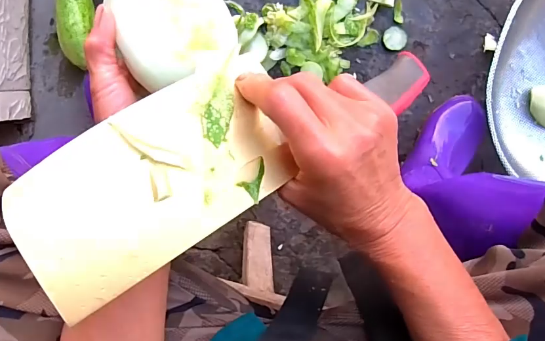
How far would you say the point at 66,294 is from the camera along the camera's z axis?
175 mm

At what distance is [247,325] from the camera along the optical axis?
0.925ft

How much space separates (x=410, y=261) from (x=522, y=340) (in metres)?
0.11

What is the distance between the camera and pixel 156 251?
0.20 meters

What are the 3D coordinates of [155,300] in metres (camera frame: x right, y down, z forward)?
(-0.080, 0.090, 0.261)

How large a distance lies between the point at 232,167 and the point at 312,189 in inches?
1.83

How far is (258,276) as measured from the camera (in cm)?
46.8

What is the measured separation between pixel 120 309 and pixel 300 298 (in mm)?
141

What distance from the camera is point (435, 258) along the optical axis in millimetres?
241

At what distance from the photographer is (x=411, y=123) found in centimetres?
55.1

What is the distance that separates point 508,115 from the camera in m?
0.52

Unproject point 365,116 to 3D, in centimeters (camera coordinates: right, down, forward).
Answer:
(5.2, -3.1, 22.1)

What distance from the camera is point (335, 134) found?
21.1cm

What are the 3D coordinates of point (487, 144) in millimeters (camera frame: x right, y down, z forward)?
(323, -49, 546)

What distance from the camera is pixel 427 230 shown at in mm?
246
